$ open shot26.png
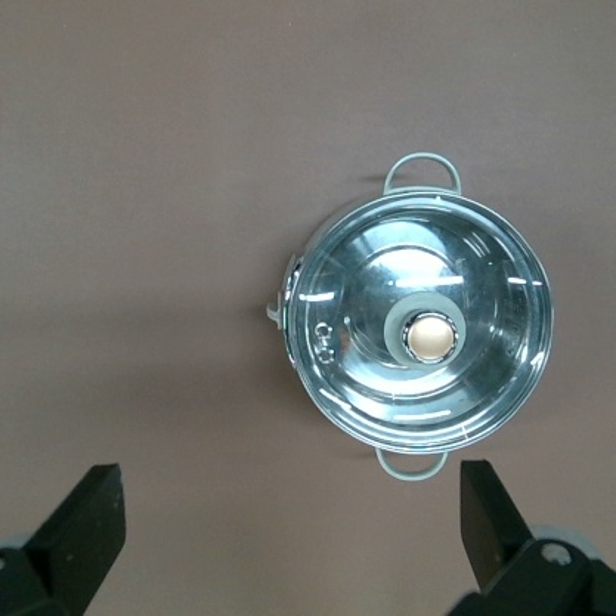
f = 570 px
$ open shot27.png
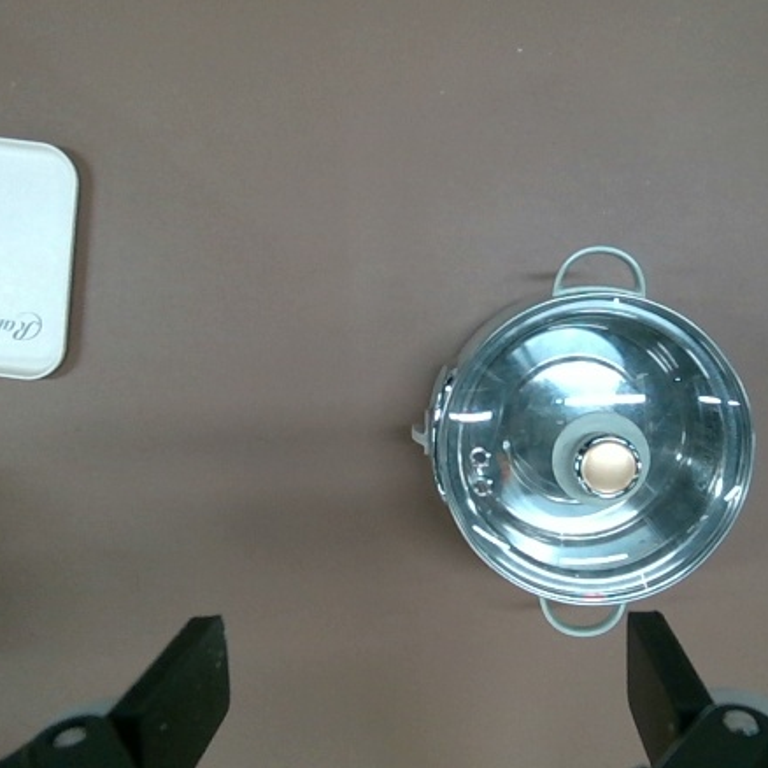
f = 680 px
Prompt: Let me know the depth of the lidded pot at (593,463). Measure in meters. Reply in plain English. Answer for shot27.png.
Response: Depth: 0.467 metres.

